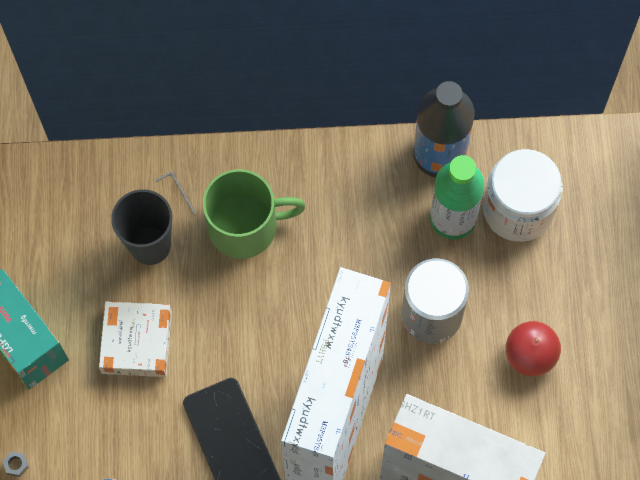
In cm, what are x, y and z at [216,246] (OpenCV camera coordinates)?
(-12.6, 0.8, 213.8)

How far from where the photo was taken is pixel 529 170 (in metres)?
2.072

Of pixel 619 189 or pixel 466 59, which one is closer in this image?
pixel 619 189

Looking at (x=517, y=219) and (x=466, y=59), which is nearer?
(x=517, y=219)

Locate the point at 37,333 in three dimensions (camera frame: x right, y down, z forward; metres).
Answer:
(-0.327, 0.108, 2.030)

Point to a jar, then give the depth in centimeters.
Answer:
[522,195], 206.2 centimeters

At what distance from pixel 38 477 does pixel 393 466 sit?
0.427 metres

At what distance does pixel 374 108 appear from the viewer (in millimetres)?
2896

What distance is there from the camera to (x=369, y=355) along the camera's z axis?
182.8 centimetres

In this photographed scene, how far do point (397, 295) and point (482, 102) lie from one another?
0.841 meters

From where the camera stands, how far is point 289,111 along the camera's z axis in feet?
9.480

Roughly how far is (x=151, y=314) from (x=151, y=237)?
109 millimetres

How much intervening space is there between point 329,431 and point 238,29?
975 mm

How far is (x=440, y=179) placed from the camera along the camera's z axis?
6.673 feet

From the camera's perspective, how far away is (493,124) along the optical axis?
2196 mm

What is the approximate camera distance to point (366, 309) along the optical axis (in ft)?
5.910

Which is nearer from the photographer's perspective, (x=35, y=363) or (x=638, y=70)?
(x=35, y=363)

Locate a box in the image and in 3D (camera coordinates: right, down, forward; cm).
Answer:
(135, 339), at (-21.9, 11.8, 207.9)

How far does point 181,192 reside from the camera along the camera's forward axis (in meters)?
2.168
